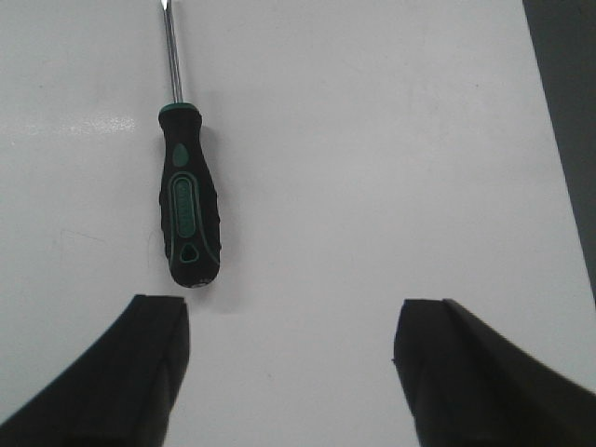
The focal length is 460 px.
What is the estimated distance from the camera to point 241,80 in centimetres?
31.5

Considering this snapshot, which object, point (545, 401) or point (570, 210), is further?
point (570, 210)

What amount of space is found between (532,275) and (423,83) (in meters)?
0.14

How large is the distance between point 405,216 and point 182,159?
0.467 feet

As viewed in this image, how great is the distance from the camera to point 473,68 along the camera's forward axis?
0.32 meters

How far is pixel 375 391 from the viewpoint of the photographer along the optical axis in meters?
0.26

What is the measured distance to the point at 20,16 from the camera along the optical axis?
12.69 inches

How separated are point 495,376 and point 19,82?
342mm

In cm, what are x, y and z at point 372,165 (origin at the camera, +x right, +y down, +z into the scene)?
(4.9, -2.8, 29.9)

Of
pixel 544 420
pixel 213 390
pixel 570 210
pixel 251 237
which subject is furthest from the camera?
pixel 570 210

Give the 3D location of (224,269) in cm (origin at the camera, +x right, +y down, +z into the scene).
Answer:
(-4.4, 3.8, 28.4)

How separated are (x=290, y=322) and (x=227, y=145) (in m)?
0.12

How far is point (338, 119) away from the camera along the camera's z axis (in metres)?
0.31

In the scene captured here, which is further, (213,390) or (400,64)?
(400,64)

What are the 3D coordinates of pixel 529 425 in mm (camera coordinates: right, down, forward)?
(34, 32, 69)

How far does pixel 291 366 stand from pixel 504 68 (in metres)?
0.25

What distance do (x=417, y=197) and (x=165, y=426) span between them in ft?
0.75

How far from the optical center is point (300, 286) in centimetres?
28.0

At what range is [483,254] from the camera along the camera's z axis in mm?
286

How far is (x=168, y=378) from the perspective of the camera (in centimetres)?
9.3

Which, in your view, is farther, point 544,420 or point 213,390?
point 213,390

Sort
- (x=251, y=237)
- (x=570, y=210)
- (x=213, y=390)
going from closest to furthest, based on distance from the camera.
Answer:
(x=213, y=390) → (x=251, y=237) → (x=570, y=210)

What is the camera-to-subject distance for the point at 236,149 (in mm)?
304
